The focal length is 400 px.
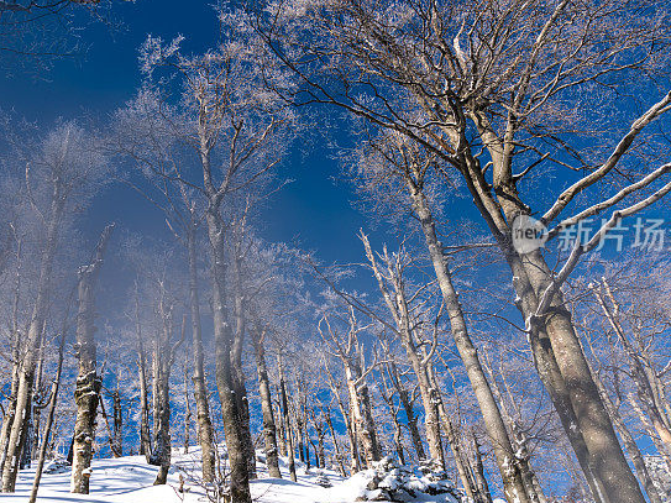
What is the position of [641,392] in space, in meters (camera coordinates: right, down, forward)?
(9.62, 4.43, 14.34)

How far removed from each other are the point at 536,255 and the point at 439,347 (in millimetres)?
7350

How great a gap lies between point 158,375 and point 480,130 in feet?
58.0

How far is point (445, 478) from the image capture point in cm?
1020

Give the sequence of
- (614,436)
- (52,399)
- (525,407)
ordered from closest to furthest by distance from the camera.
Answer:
(614,436)
(52,399)
(525,407)

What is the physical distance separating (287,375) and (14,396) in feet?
60.1

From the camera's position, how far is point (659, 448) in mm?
14947

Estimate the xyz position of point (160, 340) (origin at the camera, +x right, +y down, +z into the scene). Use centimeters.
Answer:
(-765, 380, 1687)

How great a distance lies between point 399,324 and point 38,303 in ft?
29.9

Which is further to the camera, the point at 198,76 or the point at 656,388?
the point at 656,388

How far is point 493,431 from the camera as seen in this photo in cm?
678

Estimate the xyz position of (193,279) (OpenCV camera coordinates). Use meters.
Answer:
(-4.02, 0.77, 10.95)

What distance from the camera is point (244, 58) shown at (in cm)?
809

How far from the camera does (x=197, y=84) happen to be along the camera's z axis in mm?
9252

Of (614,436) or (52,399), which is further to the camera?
(52,399)

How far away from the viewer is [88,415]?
895 centimetres

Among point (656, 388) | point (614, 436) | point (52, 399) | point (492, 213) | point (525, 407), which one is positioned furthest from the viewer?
point (525, 407)

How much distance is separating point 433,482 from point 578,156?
7312 mm

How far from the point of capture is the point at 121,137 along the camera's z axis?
9.52 m

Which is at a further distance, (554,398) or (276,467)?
(276,467)

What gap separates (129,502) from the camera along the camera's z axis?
7.84 m

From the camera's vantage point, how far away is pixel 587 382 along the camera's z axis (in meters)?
3.62

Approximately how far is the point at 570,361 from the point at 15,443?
31.6ft
